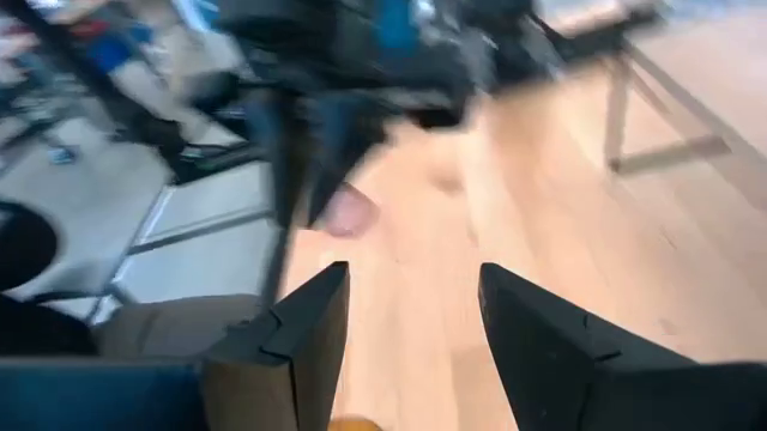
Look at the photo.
My fingers vs the blurred pink holder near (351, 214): how far apart, left to right in centimeters? -> 5.0 cm left
Give me the depth of the blurred pink holder. Use centimeters. -> approx. 49.6 cm
